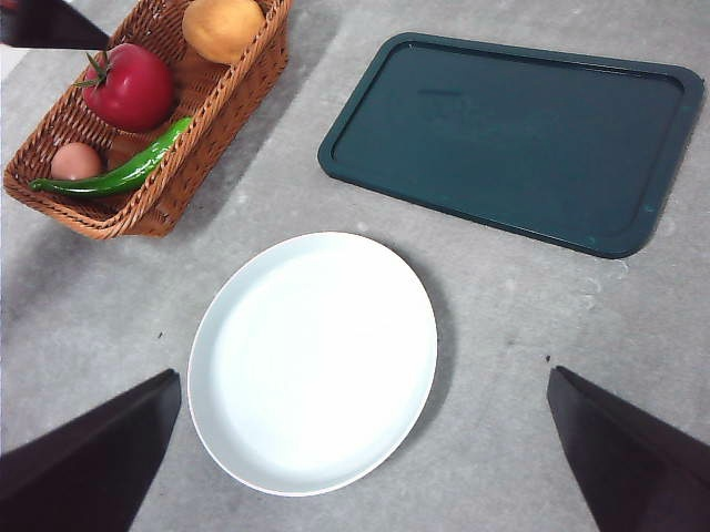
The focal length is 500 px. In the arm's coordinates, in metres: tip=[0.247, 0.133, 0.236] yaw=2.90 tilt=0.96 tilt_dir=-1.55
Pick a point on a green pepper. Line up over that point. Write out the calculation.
Green pepper: pixel (117, 173)
Where the gripper would land: (487, 492)
Error right in the image ≈ -0.288 m
Error up in the image ≈ 0.266 m
Image right, in the arm's axes = (cos(yaw), sin(yaw)) = (cos(2.90), sin(2.90)) = (-0.971, 0.239)
Image up, in the arm's axes = (-sin(yaw), cos(yaw)) = (-0.239, -0.971)
Move = error right * image right + error up * image up = -0.288 * (-0.971, 0.239) + 0.266 * (-0.239, -0.971) = (0.216, -0.327) m
Target = tip + move = (0.247, 0.133) + (0.216, -0.327) = (0.463, -0.194) m
Length of the move = sqrt(0.216^2 + (-0.327)^2) = 0.392 m
Lined up to begin with (within 0.02 m)? 0.392 >= 0.02, so no
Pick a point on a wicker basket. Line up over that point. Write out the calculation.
Wicker basket: pixel (227, 104)
Where the gripper would land: (487, 492)
Error right in the image ≈ -0.184 m
Error up in the image ≈ 0.320 m
Image right, in the arm's axes = (cos(yaw), sin(yaw)) = (cos(2.90), sin(2.90)) = (-0.971, 0.239)
Image up, in the arm's axes = (-sin(yaw), cos(yaw)) = (-0.239, -0.971)
Move = error right * image right + error up * image up = -0.184 * (-0.971, 0.239) + 0.320 * (-0.239, -0.971) = (0.102, -0.355) m
Target = tip + move = (0.247, 0.133) + (0.102, -0.355) = (0.349, -0.222) m
Length of the move = sqrt(0.102^2 + (-0.355)^2) = 0.369 m
Lined up to begin with (within 0.02 m)? 0.369 >= 0.02, so no
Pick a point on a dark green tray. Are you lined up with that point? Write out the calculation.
Dark green tray: pixel (517, 137)
Where the gripper would land: (487, 492)
Error right in the image ≈ 0.054 m
Error up in the image ≈ 0.247 m
Image right, in the arm's axes = (cos(yaw), sin(yaw)) = (cos(2.90), sin(2.90)) = (-0.971, 0.239)
Image up, in the arm's axes = (-sin(yaw), cos(yaw)) = (-0.239, -0.971)
Move = error right * image right + error up * image up = 0.054 * (-0.971, 0.239) + 0.247 * (-0.239, -0.971) = (-0.111, -0.227) m
Target = tip + move = (0.247, 0.133) + (-0.111, -0.227) = (0.136, -0.094) m
Length of the move = sqrt((-0.111)^2 + (-0.227)^2) = 0.253 m
Lined up (within 0.02 m)? 0.253 >= 0.02, so no
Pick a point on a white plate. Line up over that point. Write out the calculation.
White plate: pixel (313, 360)
Where the gripper would land: (487, 492)
Error right in the image ≈ -0.110 m
Error up in the image ≈ 0.087 m
Image right, in the arm's axes = (cos(yaw), sin(yaw)) = (cos(2.90), sin(2.90)) = (-0.971, 0.239)
Image up, in the arm's axes = (-sin(yaw), cos(yaw)) = (-0.239, -0.971)
Move = error right * image right + error up * image up = -0.110 * (-0.971, 0.239) + 0.087 * (-0.239, -0.971) = (0.086, -0.111) m
Target = tip + move = (0.247, 0.133) + (0.086, -0.111) = (0.333, 0.022) m
Length of the move = sqrt(0.086^2 + (-0.111)^2) = 0.140 m
Lined up to begin with (within 0.02 m)? 0.140 >= 0.02, so no
